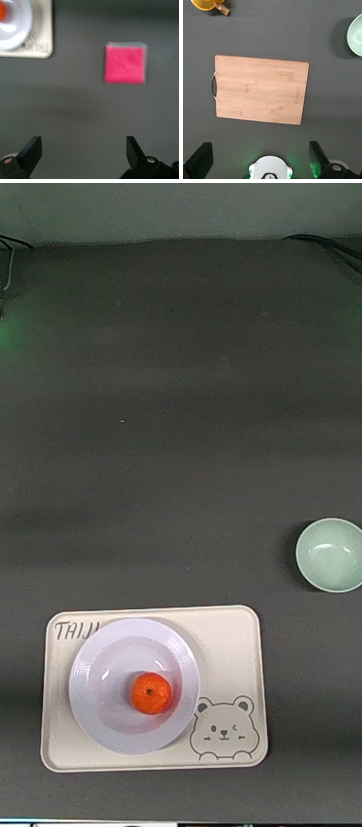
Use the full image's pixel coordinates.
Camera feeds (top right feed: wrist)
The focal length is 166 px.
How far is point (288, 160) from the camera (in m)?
0.696
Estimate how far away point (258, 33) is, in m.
0.562
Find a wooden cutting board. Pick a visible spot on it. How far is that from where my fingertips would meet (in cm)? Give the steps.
Where the fingertips would meet: at (261, 152), depth ≈ 16.4 cm
Wooden cutting board: at (261, 89), depth ≈ 60.4 cm
Forward = object depth - fingertip depth = 60.4 - 16.4 = 44.0 cm
Right of the fingertips ≈ -2.6 cm
Down from the fingertips ≈ -6.3 cm
Total distance = √(forward² + right² + down²) = √(44.0² + (-2.6)² + (-6.3)²) = 44.5 cm
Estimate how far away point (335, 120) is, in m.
0.636
